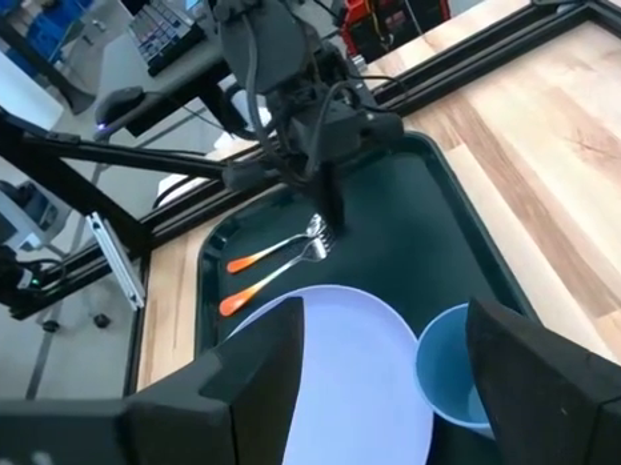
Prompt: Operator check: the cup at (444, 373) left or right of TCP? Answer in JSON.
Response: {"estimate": "right"}

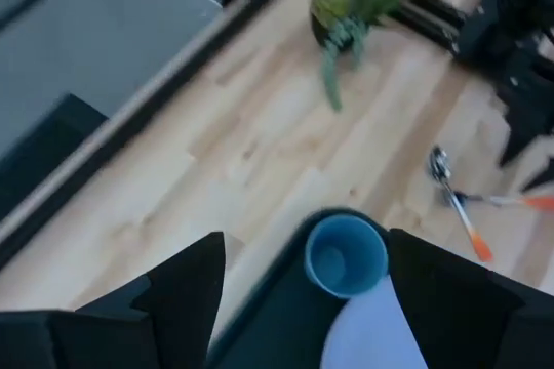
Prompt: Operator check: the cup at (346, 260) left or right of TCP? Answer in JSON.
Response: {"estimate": "right"}

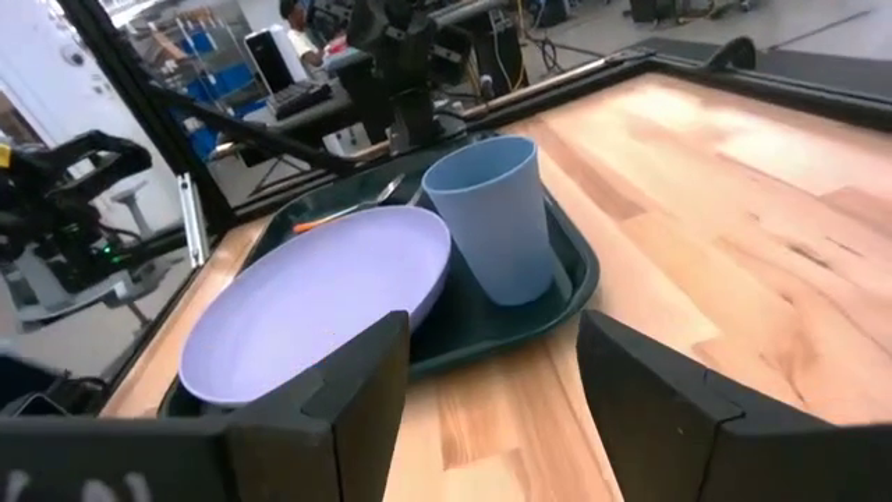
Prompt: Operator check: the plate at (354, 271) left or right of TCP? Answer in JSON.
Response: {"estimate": "left"}

